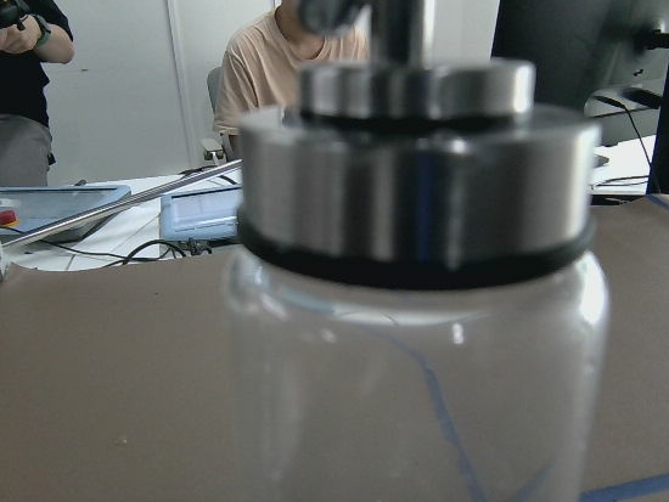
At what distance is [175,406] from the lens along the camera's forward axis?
1.333ft

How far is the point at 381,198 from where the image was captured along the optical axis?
1.114 feet

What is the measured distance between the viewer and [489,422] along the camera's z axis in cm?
30.9

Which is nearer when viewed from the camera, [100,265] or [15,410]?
[15,410]

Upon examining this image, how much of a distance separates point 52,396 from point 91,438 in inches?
2.56

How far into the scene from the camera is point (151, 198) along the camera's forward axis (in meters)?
1.02

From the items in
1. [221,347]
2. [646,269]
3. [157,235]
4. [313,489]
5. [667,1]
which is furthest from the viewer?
[157,235]

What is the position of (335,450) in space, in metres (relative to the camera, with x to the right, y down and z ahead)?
(0.000, 0.097, 0.274)

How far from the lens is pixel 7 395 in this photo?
42.5 cm

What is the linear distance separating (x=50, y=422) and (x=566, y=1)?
28.75 inches

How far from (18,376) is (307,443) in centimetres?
28.7

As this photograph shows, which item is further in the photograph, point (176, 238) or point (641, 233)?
point (176, 238)

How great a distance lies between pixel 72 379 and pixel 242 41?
146.6cm

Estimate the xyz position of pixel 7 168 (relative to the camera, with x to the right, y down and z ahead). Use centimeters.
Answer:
(-79.5, -20.2, 137.9)

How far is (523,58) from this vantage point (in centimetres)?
73.0

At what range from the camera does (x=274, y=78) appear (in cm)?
174.1

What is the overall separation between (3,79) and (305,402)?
5.203 feet

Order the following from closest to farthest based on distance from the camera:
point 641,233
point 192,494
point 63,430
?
point 192,494, point 63,430, point 641,233

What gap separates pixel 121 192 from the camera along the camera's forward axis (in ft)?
3.53

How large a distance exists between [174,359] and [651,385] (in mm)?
364

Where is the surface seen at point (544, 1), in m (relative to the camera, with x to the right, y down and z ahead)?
(0.262, -0.311, 0.698)

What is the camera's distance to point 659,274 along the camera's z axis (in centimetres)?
55.6

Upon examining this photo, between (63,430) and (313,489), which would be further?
(63,430)
